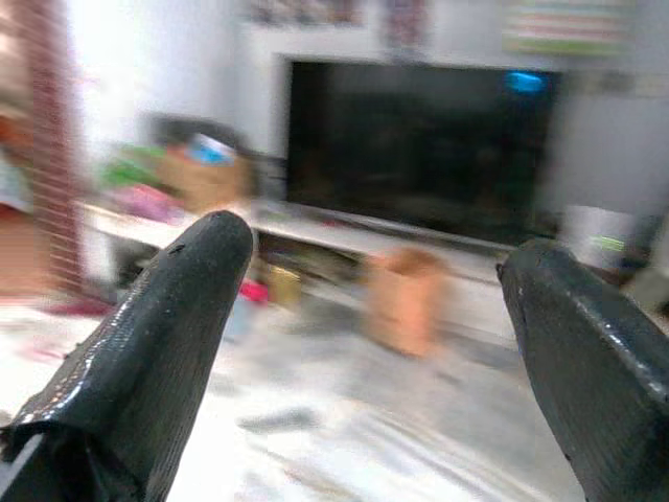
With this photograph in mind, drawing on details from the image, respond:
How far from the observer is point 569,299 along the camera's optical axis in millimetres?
75

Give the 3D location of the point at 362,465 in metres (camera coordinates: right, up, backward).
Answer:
(0.066, -0.544, -1.043)

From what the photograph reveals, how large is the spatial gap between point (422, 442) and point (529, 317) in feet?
3.835

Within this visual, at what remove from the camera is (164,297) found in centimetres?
6.8

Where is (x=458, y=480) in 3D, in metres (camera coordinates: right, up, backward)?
(0.296, -0.568, -1.021)

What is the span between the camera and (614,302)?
0.071 metres

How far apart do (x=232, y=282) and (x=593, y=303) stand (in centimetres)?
6.7

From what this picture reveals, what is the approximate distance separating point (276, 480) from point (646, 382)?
1091 millimetres

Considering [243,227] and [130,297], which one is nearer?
[130,297]

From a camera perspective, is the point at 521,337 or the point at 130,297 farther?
the point at 521,337

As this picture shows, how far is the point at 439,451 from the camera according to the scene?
1.100 meters

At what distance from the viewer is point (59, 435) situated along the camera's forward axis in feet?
0.236

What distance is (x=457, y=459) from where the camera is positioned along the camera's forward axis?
107.8cm

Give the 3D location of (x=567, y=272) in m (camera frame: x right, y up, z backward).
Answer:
(0.044, -0.005, -0.080)

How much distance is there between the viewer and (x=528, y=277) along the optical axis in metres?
0.089

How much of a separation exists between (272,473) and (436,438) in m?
0.443

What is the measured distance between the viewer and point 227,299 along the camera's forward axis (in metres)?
0.086

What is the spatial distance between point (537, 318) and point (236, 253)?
0.064 m

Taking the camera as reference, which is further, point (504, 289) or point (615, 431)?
point (504, 289)

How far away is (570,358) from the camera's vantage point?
0.075 meters

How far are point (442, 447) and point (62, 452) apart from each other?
120.2 cm
